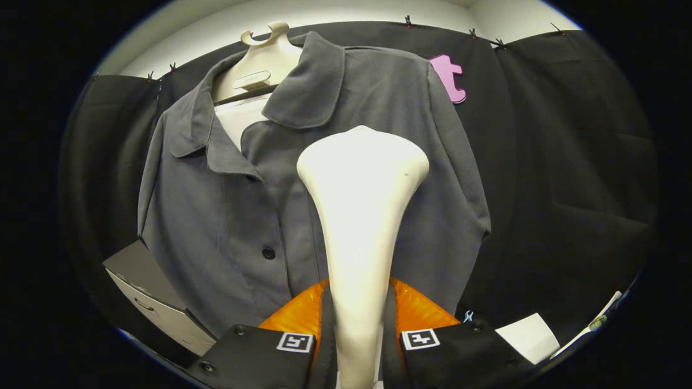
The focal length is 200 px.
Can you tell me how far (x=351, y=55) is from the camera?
7.20 inches

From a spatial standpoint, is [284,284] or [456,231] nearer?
[456,231]

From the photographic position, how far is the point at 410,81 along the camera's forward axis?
0.575ft

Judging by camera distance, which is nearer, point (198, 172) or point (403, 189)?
point (403, 189)

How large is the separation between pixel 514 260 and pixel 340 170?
118.9 cm

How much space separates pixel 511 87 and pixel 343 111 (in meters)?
1.215

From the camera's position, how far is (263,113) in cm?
18.0

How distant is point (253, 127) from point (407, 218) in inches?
7.31

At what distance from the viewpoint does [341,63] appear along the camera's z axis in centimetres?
17.7

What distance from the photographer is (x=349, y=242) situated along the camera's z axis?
4.74 inches

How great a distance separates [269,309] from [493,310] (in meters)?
1.422

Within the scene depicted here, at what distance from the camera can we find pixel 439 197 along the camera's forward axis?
18.0 cm

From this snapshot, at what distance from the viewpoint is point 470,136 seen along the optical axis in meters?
0.778

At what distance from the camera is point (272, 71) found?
18.8 centimetres

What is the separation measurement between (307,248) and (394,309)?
0.396 feet

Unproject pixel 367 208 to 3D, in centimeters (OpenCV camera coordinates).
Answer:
(1.3, 0.9, 12.3)

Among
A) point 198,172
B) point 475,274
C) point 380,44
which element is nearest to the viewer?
point 198,172

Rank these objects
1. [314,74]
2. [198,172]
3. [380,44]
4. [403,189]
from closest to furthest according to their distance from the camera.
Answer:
1. [403,189]
2. [314,74]
3. [198,172]
4. [380,44]

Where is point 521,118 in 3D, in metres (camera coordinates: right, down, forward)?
(0.921, -0.466, 0.693)

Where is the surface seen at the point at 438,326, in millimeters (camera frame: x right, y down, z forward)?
(43, 74, 70)

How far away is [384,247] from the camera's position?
12.1cm

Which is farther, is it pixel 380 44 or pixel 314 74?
pixel 380 44

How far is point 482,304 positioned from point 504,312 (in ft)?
0.642
